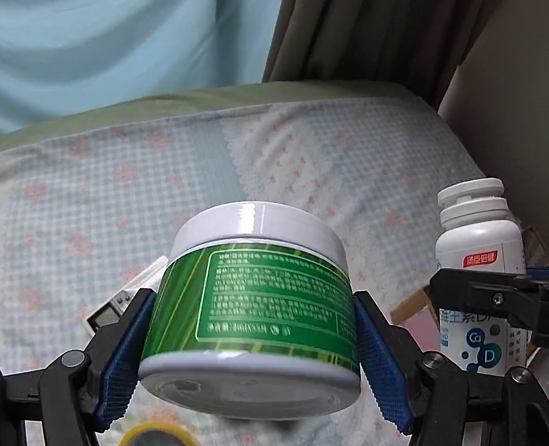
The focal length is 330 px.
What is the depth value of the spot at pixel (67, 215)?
46.2 centimeters.
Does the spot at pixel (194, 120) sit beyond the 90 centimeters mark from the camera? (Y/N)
N.
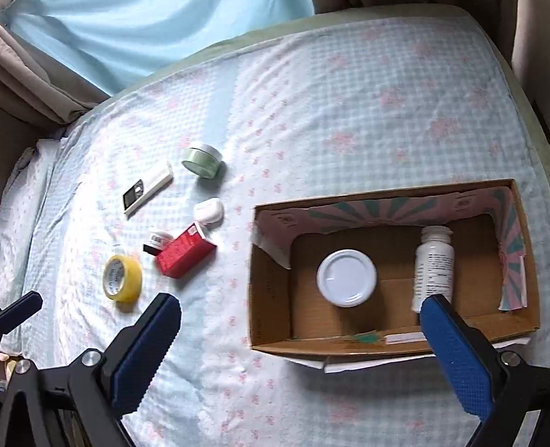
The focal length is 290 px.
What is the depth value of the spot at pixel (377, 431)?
28.1 centimeters.
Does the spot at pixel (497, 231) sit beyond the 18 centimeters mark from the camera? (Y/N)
Y.
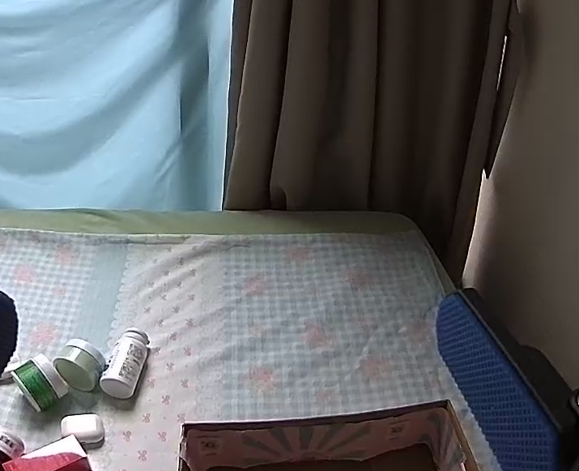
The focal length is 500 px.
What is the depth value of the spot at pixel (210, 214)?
104.2 centimeters.
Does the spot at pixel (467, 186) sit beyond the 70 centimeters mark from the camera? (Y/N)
Y.
